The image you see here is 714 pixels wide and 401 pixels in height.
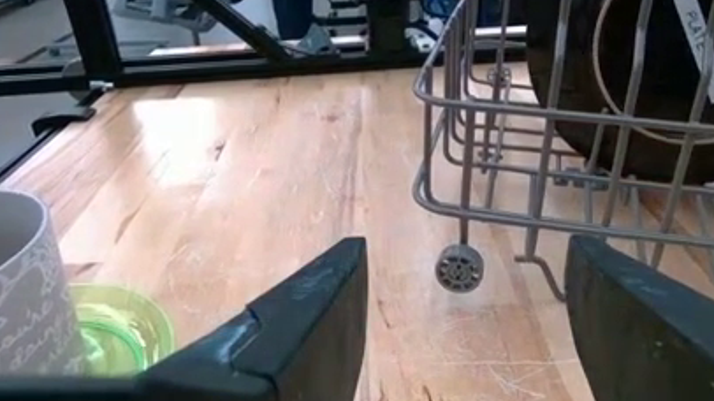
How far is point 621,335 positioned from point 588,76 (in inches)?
11.14

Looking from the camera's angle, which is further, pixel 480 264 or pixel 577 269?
pixel 480 264

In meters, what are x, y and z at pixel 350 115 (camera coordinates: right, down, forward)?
(-0.005, -0.093, 0.619)

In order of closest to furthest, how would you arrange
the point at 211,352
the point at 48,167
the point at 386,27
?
the point at 211,352, the point at 48,167, the point at 386,27

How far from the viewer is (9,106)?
2.734ft

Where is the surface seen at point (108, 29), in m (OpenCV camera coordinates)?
(-0.320, -0.223, 0.761)

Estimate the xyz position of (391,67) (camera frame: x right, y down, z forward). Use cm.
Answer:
(4.7, -17.6, 74.7)

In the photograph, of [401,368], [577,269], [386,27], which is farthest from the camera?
[386,27]

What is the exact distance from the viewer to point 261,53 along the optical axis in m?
0.776

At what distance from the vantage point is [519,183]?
43.6cm

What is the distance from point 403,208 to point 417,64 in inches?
14.45

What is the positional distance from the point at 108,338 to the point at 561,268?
26.9 cm

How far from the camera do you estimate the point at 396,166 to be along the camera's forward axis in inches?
19.66

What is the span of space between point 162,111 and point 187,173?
18.6 cm

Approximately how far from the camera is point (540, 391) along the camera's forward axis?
0.274 m

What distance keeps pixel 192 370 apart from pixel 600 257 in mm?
63

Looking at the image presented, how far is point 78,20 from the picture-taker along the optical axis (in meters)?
0.741

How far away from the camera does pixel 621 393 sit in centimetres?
8.2

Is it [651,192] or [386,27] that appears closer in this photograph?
[651,192]

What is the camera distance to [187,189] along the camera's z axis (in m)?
0.503

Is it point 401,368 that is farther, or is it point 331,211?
point 331,211

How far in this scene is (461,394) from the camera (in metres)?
0.278

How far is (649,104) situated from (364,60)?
1.515 ft
